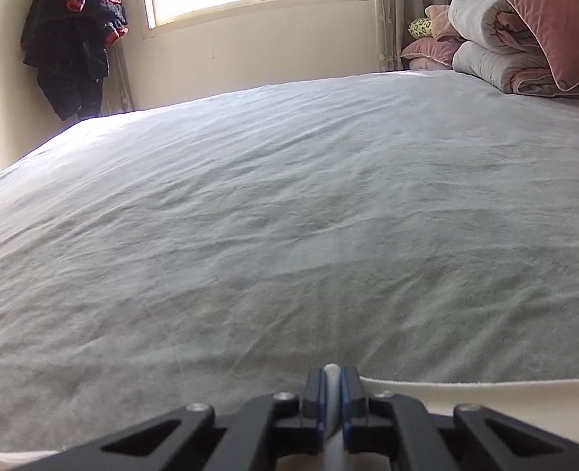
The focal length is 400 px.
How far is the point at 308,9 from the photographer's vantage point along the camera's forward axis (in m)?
2.198

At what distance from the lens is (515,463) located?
0.056 m

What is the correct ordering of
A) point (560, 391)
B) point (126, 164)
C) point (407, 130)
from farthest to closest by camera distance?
point (126, 164) > point (407, 130) > point (560, 391)

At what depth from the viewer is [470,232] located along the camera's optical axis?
0.248m

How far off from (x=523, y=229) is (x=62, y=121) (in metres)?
2.423

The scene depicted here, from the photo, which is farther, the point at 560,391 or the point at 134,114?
the point at 134,114

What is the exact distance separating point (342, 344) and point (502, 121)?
537mm

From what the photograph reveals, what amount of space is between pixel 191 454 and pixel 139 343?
0.461 feet

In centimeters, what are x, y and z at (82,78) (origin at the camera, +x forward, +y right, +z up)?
(193.3, -120.3, 93.2)

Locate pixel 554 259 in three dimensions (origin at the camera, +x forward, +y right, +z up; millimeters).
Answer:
(204, 162, -10)

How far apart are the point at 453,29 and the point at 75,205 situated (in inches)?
63.10

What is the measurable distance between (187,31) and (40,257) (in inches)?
93.21

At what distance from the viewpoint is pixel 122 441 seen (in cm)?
7.3

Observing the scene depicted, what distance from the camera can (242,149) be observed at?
1.766 feet

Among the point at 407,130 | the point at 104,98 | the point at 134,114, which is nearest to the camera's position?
the point at 407,130

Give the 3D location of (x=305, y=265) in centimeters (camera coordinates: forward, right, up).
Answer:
(24.0, 1.0, -1.8)

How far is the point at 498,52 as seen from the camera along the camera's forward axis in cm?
86.3

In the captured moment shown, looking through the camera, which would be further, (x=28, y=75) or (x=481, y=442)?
(x=28, y=75)

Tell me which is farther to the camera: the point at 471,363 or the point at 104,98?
the point at 104,98

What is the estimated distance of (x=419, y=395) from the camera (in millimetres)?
126

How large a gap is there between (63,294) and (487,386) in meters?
0.278

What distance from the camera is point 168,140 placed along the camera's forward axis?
28.06 inches

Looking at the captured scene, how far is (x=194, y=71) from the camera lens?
2.350 metres
